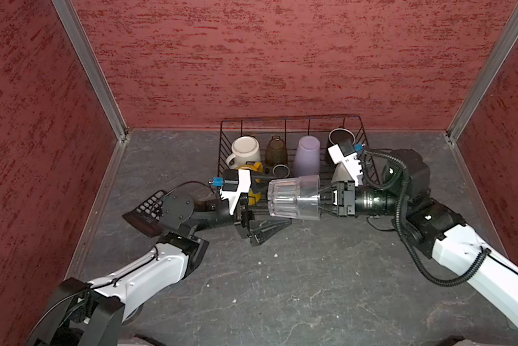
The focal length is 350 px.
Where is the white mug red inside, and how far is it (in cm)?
(245, 150), 104.6 cm
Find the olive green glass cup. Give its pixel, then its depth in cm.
(276, 151), 105.4 cm
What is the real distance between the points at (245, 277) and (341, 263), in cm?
25.6
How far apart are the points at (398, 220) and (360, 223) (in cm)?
43.9
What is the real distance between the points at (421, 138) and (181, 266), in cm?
97.8
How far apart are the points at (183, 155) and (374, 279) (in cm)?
70.6
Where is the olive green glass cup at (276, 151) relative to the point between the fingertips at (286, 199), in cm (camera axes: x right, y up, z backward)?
-1.7, 10.9, -38.0
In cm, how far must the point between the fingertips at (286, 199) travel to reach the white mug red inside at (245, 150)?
40.4
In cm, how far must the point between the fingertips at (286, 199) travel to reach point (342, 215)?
11.4
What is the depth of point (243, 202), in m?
0.664
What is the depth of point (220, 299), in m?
0.864
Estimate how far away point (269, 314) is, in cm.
84.5
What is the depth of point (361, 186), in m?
0.647
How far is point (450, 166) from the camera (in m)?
1.167
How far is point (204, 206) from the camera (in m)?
0.665
